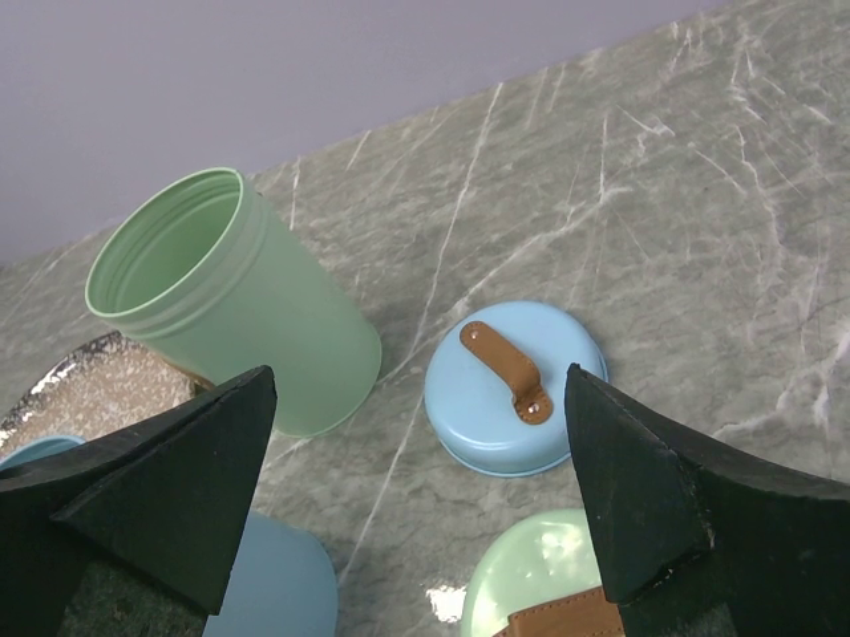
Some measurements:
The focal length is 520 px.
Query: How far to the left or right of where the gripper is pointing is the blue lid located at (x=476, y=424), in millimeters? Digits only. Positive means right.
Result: +27
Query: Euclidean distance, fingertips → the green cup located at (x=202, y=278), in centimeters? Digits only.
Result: 15.4
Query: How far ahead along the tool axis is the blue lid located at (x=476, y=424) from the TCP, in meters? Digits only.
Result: 0.060
